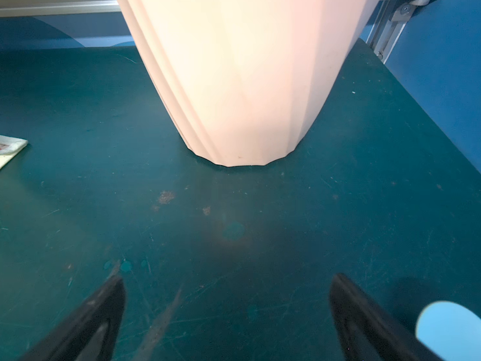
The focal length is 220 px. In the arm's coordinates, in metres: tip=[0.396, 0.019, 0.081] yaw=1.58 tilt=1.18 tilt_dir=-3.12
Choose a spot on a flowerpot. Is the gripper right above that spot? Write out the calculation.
Flowerpot: pixel (247, 83)
Where the gripper would land: (225, 318)
Error right in the picture ≈ 0.015 m
Error up in the picture ≈ 0.103 m
Picture right, in the arm's axes = (cos(yaw), sin(yaw)) = (cos(1.58), sin(1.58)) = (-0.009, 1.000)
Picture up, in the arm's axes = (-sin(yaw), cos(yaw)) = (-1.000, -0.009)
Move = error right · picture right + error up · picture up = 0.015 · (-0.009, 1.000) + 0.103 · (-1.000, -0.009) = (-0.103, 0.014) m
New position = tip + move = (0.396, 0.019) + (-0.103, 0.014) = (0.293, 0.033) m
Distance to move = √((-0.103)² + 0.014²) = 0.104 m
Lined up (within 0.02 m)? 0.104 ≥ 0.02, so no
